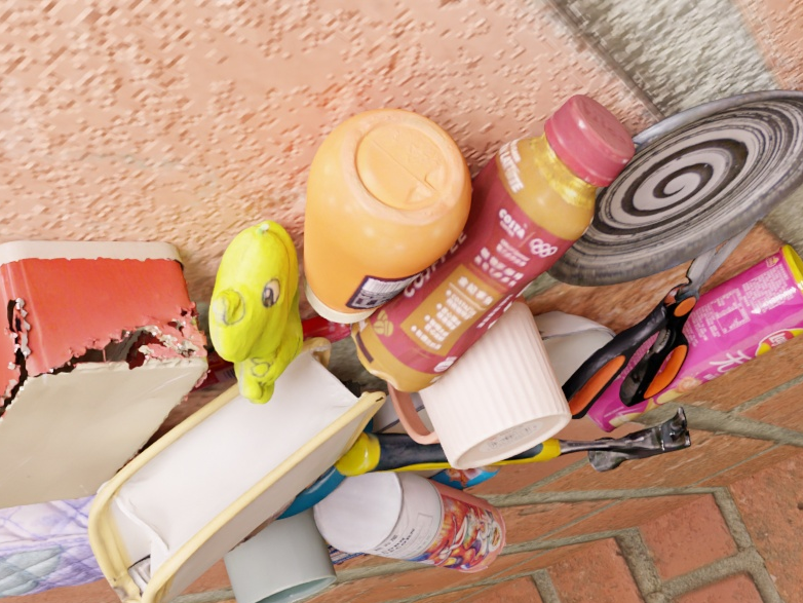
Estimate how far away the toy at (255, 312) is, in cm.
44.2
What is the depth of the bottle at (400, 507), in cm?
89.7
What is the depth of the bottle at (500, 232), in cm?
47.1
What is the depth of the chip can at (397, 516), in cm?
75.9
